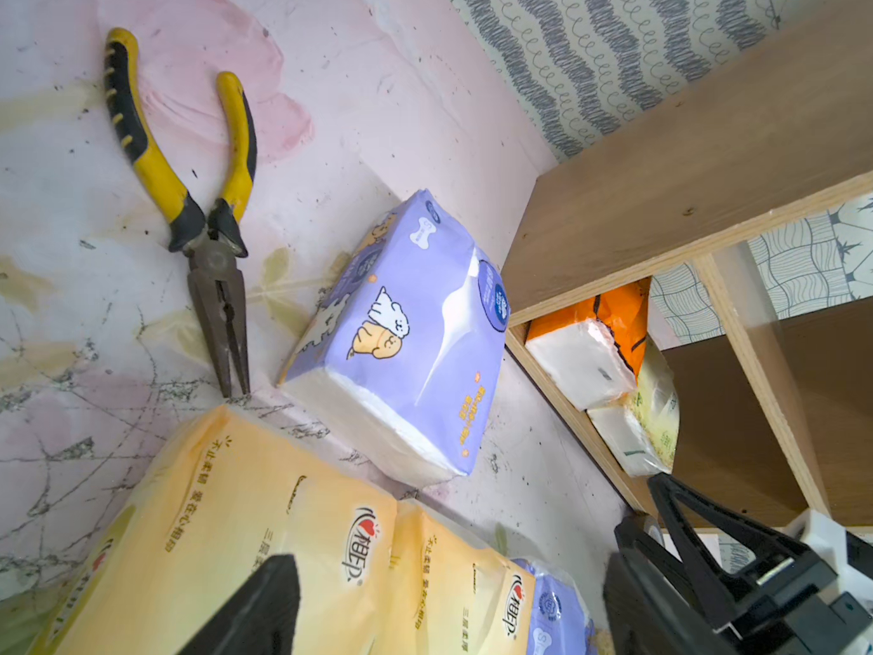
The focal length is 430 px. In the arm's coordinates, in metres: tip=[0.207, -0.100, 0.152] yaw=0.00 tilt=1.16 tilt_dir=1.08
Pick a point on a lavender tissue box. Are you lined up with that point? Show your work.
Lavender tissue box: at (394, 359)
Going straight down, the gripper lands at: (214, 573)
Offset right in the picture ≈ 0.038 m
Offset up in the picture ≈ 0.085 m
Picture right, in the arm's axes = (cos(yaw), sin(yaw)) = (cos(0.00), sin(0.00)) = (1.000, 0.000)
Picture up, in the arm's axes = (-sin(yaw), cos(yaw)) = (0.000, 1.000)
Move = offset right × picture right + offset up × picture up = 0.038 × (1.000, 0.000) + 0.085 × (0.000, 1.000) = (0.038, 0.085) m
New position = tip + move = (0.207, -0.100) + (0.038, 0.085) = (0.245, -0.015) m
Length of the move = √(0.038² + 0.085²) = 0.093 m
Lined up (within 0.02 m)? 0.093 ≥ 0.02, so no
